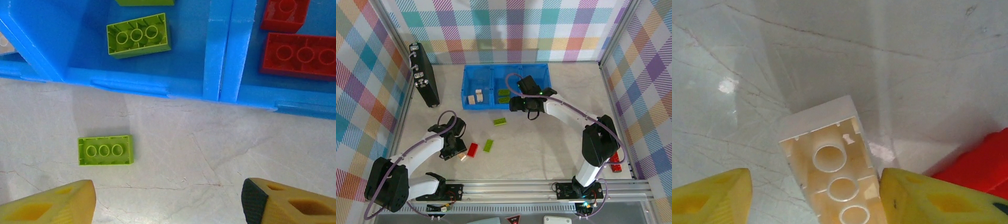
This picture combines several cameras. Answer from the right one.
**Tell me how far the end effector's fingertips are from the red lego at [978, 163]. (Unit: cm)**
7.1 centimetres

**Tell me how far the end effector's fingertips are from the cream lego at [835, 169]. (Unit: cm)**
1.0 centimetres

